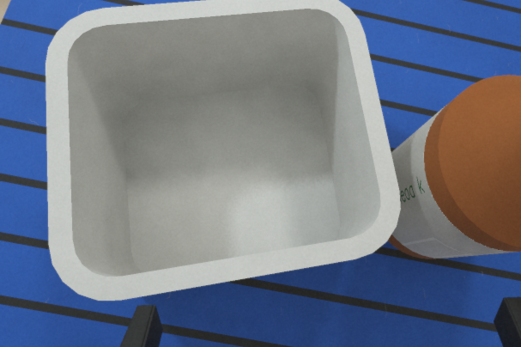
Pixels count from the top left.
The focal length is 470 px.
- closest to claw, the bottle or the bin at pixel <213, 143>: The bottle
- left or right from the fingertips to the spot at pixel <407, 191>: Right
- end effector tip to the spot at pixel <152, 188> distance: 14 cm
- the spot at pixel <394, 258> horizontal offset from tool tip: Right 4 cm
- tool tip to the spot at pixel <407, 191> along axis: 6 cm
